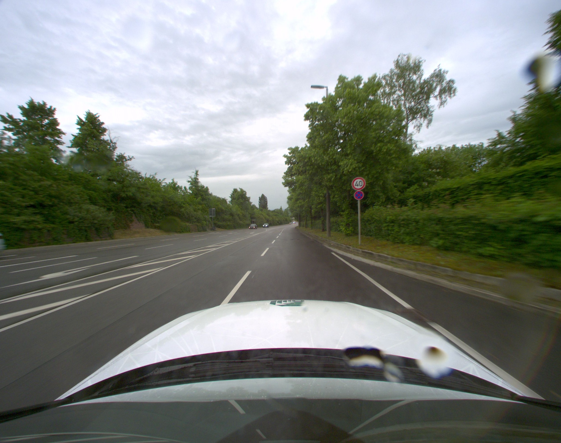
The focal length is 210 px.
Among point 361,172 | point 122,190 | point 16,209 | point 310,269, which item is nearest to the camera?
point 310,269

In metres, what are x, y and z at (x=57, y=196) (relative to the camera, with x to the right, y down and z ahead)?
(-16.58, -1.68, 15.37)

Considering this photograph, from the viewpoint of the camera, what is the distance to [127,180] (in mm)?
21973

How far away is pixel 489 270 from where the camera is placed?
14.2 feet

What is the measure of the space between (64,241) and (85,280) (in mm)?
13580

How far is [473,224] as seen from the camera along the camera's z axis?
502cm

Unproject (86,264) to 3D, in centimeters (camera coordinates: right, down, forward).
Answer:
(-761, 170, 808)

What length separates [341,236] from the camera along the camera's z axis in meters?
13.9

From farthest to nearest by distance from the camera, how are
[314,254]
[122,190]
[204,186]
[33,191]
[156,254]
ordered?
1. [204,186]
2. [122,190]
3. [33,191]
4. [156,254]
5. [314,254]

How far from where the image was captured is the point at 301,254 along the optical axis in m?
9.74

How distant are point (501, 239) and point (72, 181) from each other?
89.6 feet

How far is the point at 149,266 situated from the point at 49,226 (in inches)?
501

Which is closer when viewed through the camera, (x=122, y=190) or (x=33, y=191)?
(x=33, y=191)

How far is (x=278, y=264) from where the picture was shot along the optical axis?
7506 millimetres

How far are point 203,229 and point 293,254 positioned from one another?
30.3 m

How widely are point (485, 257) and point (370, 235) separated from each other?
21.3 feet

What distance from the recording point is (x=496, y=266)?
4.40 m

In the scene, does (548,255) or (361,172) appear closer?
(548,255)

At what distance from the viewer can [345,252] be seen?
9.40 meters

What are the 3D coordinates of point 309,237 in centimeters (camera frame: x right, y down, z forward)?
(249, 174, 2098)

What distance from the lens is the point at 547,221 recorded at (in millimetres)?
3520

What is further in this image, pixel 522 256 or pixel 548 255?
pixel 522 256

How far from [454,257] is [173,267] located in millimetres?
8581
